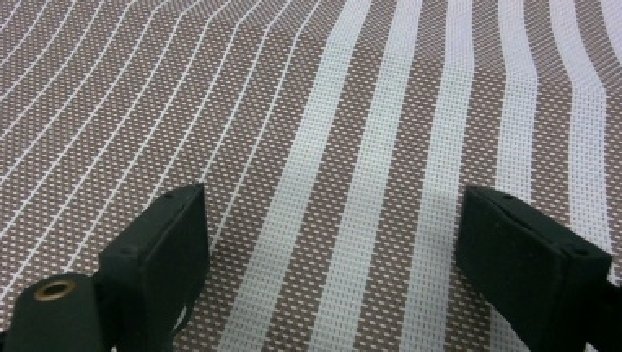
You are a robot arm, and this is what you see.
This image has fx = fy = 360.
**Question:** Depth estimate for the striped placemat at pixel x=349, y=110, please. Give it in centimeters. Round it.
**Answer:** approximately 13 centimeters

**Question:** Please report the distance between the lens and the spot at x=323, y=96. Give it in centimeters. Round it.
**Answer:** approximately 13 centimeters

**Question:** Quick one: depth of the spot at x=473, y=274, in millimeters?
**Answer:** approximately 85 millimeters

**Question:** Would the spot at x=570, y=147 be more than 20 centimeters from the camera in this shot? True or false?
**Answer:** false

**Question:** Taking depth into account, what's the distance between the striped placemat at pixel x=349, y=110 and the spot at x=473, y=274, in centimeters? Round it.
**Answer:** approximately 7 centimeters

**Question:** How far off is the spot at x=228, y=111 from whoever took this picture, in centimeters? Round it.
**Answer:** approximately 13 centimeters

